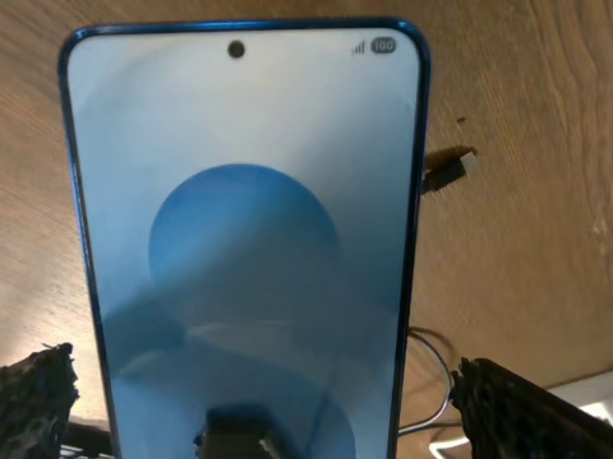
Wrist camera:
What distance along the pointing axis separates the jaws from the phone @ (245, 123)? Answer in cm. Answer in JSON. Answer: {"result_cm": 0.9}
